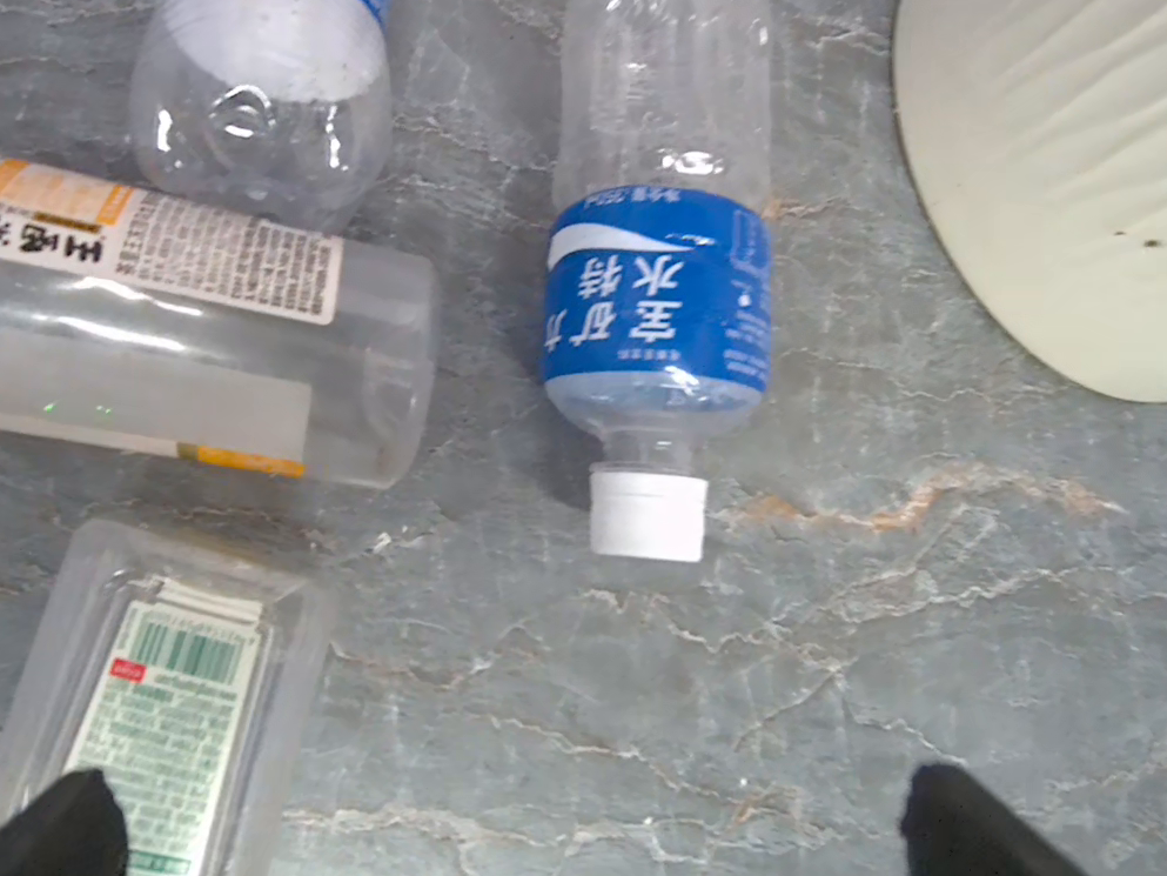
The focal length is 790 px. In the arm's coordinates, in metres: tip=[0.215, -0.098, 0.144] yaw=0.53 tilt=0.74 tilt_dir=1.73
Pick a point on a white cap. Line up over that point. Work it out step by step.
White cap: at (650, 515)
Where the gripper would land: (332, 671)
Gap right in the picture ≈ 0.073 m
Gap up in the picture ≈ 0.038 m
Picture right, in the arm's axes = (cos(yaw), sin(yaw)) = (cos(0.53), sin(0.53)) = (0.863, 0.506)
Picture up, in the arm's axes = (-sin(yaw), cos(yaw)) = (-0.506, 0.863)
Move = gap right × picture right + gap up × picture up = 0.073 × (0.863, 0.506) + 0.038 × (-0.506, 0.863) = (0.044, 0.070) m
Target = tip + move = (0.215, -0.098) + (0.044, 0.070) = (0.259, -0.028) m
Distance to move = √(0.044² + 0.070²) = 0.083 m
Lined up already (within 0.02 m)? 0.083 ≥ 0.02, so no
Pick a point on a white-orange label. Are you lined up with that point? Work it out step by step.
White-orange label: at (163, 245)
Where the gripper would land: (332, 671)
Gap right in the picture ≈ -0.048 m
Gap up in the picture ≈ 0.091 m
Picture right, in the arm's axes = (cos(yaw), sin(yaw)) = (cos(0.53), sin(0.53)) = (0.863, 0.506)
Picture up, in the arm's axes = (-sin(yaw), cos(yaw)) = (-0.506, 0.863)
Move = gap right × picture right + gap up × picture up = -0.048 × (0.863, 0.506) + 0.091 × (-0.506, 0.863) = (-0.087, 0.054) m
Target = tip + move = (0.215, -0.098) + (-0.087, 0.054) = (0.128, -0.044) m
Distance to move = √((-0.087)² + 0.054²) = 0.102 m
Lined up (within 0.02 m)? 0.102 ≥ 0.02, so no
